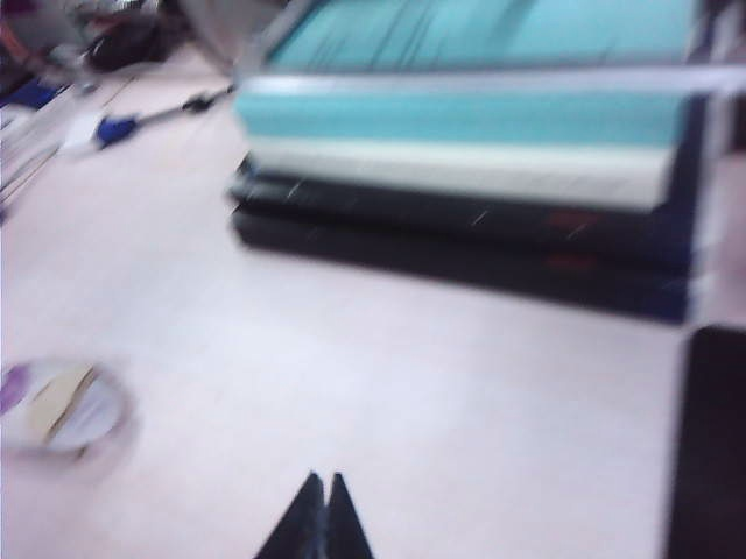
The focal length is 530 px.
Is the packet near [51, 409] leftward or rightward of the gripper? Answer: left
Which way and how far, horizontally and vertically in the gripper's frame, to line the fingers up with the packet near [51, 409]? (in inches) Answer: 7.1 inches to the left / 5.5 inches down
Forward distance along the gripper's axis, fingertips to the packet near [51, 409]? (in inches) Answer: about 6.0 inches
